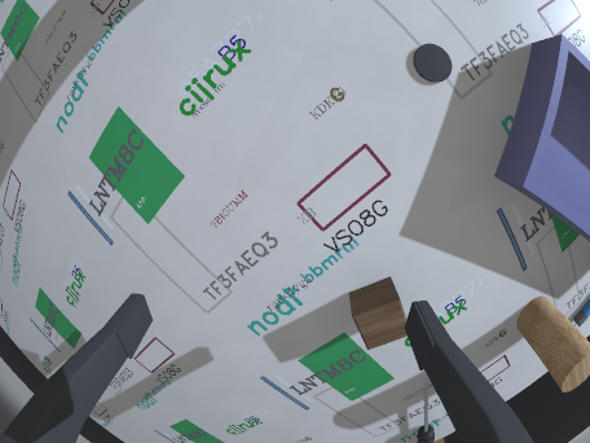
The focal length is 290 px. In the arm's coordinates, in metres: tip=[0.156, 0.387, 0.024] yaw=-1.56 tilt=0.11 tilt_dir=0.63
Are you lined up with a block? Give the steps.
Block: at (378, 314)
Spot straight below the gripper: (289, 252)
Error right in the picture ≈ 0.048 m
Error up in the picture ≈ -0.021 m
Picture right, in the arm's axes = (cos(yaw), sin(yaw)) = (cos(-1.56), sin(-1.56)) = (0.011, -1.000)
Picture up, in the arm's axes = (-sin(yaw), cos(yaw)) = (1.000, 0.011)
Move = error right · picture right + error up · picture up = 0.048 · (0.011, -1.000) + (-0.021) · (1.000, 0.011) = (-0.020, -0.048) m
New position = tip + move = (0.156, 0.387) + (-0.020, -0.048) = (0.136, 0.339) m
Distance to move = √((-0.020)² + (-0.048)²) = 0.052 m
Lined up (within 0.02 m)? 0.052 ≥ 0.02, so no
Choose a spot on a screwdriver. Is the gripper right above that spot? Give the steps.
Screwdriver: at (426, 431)
Spot straight below the gripper: (289, 252)
Error right in the picture ≈ 0.126 m
Error up in the picture ≈ -0.171 m
Picture right, in the arm's axes = (cos(yaw), sin(yaw)) = (cos(-1.56), sin(-1.56)) = (0.011, -1.000)
Picture up, in the arm's axes = (-sin(yaw), cos(yaw)) = (1.000, 0.011)
Move = error right · picture right + error up · picture up = 0.126 · (0.011, -1.000) + (-0.171) · (1.000, 0.011) = (-0.170, -0.128) m
New position = tip + move = (0.156, 0.387) + (-0.170, -0.128) = (-0.014, 0.259) m
Distance to move = √((-0.170)² + (-0.128)²) = 0.213 m
Lined up (within 0.02 m)? 0.213 ≥ 0.02, so no
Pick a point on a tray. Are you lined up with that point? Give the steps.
Tray: at (581, 150)
Spot straight below the gripper: (289, 252)
Error right in the picture ≈ 0.188 m
Error up in the picture ≈ 0.081 m
Picture right, in the arm's axes = (cos(yaw), sin(yaw)) = (cos(-1.56), sin(-1.56)) = (0.011, -1.000)
Picture up, in the arm's axes = (-sin(yaw), cos(yaw)) = (1.000, 0.011)
Move = error right · picture right + error up · picture up = 0.188 · (0.011, -1.000) + 0.081 · (1.000, 0.011) = (0.083, -0.187) m
New position = tip + move = (0.156, 0.387) + (0.083, -0.187) = (0.239, 0.200) m
Distance to move = √(0.083² + (-0.187)²) = 0.205 m
Lined up (within 0.02 m)? 0.205 ≥ 0.02, so no
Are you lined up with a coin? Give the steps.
Coin: at (432, 62)
Spot straight below the gripper: (289, 252)
Error right in the picture ≈ 0.071 m
Error up in the picture ≈ 0.107 m
Picture right, in the arm's axes = (cos(yaw), sin(yaw)) = (cos(-1.56), sin(-1.56)) = (0.011, -1.000)
Picture up, in the arm's axes = (-sin(yaw), cos(yaw)) = (1.000, 0.011)
Move = error right · picture right + error up · picture up = 0.071 · (0.011, -1.000) + 0.107 · (1.000, 0.011) = (0.108, -0.070) m
New position = tip + move = (0.156, 0.387) + (0.108, -0.070) = (0.264, 0.317) m
Distance to move = √(0.108² + (-0.070)²) = 0.129 m
Lined up (within 0.02 m)? 0.129 ≥ 0.02, so no
